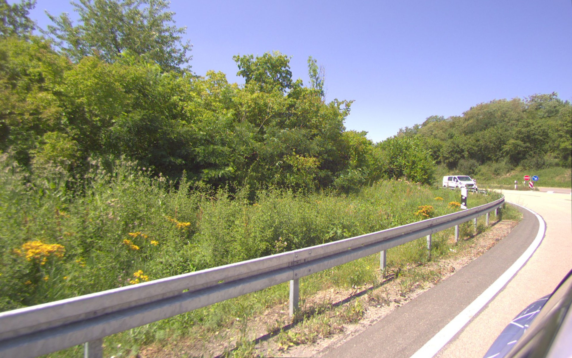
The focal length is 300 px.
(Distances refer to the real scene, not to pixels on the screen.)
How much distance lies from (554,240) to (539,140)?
67.6 metres

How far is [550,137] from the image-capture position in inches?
2218

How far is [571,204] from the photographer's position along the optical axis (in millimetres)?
16343

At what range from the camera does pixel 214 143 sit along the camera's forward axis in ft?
35.2

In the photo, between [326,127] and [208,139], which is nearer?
[208,139]

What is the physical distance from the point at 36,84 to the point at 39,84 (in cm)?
7

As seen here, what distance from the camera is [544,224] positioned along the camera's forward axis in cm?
974

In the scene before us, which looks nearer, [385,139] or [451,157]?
[385,139]

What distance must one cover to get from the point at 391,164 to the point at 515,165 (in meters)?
48.3

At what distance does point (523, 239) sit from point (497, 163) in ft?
226

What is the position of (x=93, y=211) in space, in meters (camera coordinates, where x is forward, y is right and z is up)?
(4.22, -2.70, -0.50)

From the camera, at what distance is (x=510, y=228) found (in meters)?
9.30

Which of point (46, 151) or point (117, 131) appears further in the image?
point (117, 131)

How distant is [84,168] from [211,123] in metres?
4.09

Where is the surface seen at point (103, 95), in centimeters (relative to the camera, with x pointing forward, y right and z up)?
(806, -486, 211)

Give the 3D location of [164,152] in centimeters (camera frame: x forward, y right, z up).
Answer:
(987, -391, 75)

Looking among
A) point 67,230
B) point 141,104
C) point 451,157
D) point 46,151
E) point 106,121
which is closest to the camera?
point 67,230

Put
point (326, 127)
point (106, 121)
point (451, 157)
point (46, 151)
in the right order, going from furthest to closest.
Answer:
point (451, 157) > point (326, 127) > point (106, 121) > point (46, 151)

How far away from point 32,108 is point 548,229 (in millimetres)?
14843

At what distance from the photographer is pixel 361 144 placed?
2152 centimetres

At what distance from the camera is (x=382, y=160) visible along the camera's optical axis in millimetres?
25442

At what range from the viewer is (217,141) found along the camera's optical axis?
11.0 metres

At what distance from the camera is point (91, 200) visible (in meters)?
5.12
